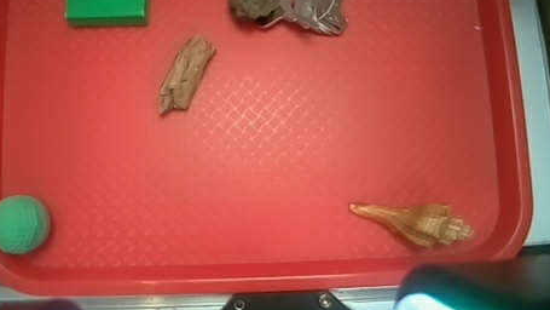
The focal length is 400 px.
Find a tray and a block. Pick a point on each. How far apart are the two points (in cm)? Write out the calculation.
Tray: at (248, 250), depth ≈ 30.4 cm
Block: at (106, 5), depth ≈ 30.8 cm
Gap in the image plane ≈ 22.1 cm
Depth gap = 30.8 − 30.4 = 0.4 cm
Distance = √(gap in the image plane² + depth gap²) = √(22.1² + 0.4²) = 22.1 cm
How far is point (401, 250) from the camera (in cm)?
30.6
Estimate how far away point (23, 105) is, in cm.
31.0
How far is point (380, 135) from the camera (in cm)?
31.6
